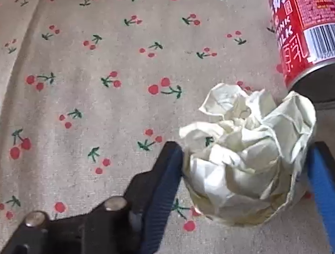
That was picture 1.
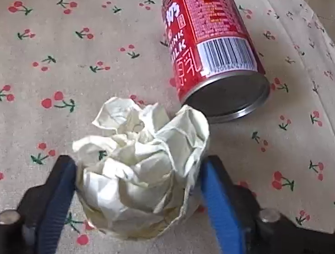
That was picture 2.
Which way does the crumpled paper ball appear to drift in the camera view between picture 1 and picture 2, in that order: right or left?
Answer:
left
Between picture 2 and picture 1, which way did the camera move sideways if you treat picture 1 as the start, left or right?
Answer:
right
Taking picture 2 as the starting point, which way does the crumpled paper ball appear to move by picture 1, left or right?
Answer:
right
